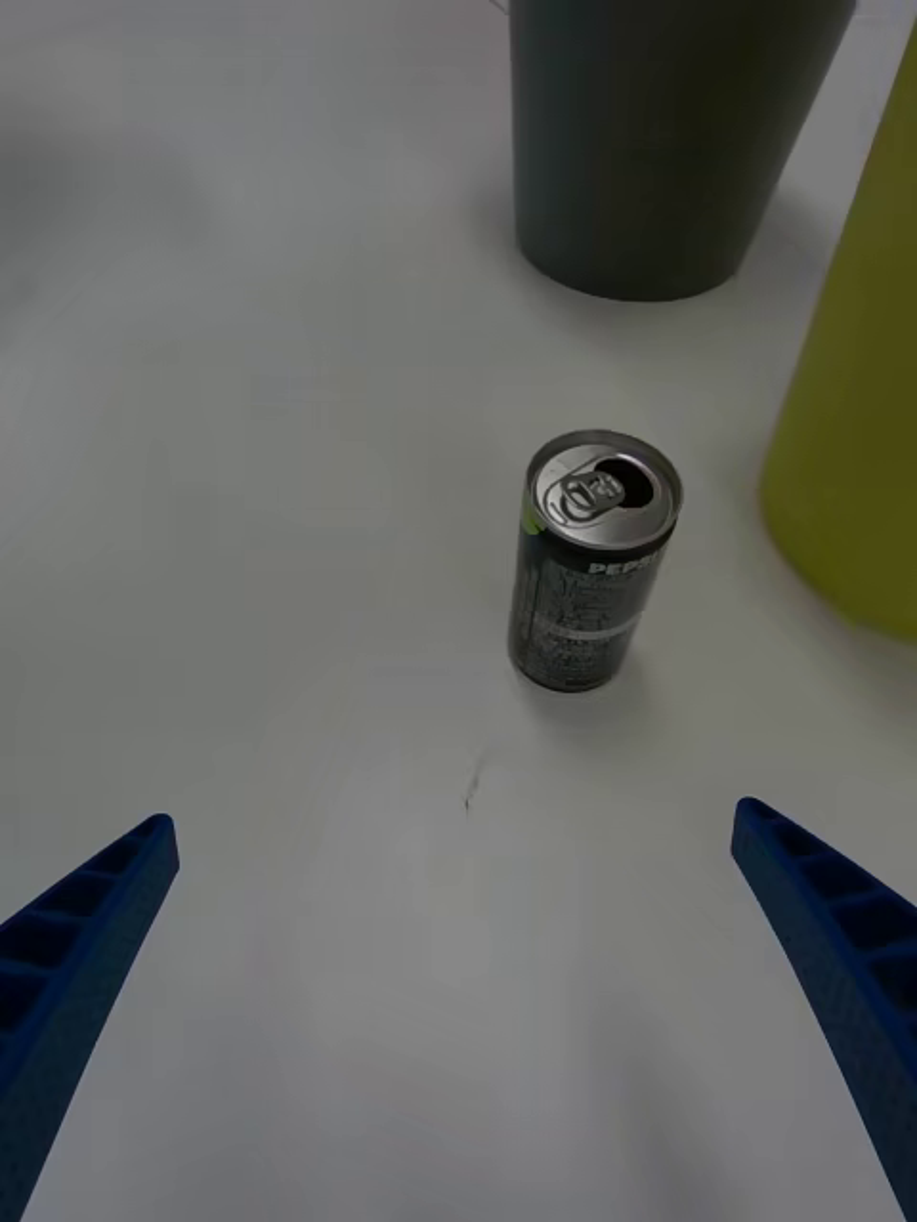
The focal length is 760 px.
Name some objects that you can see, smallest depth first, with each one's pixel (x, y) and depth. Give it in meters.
- yellow cup: [839, 484]; 0.306 m
- dark gray cup: [654, 140]; 0.384 m

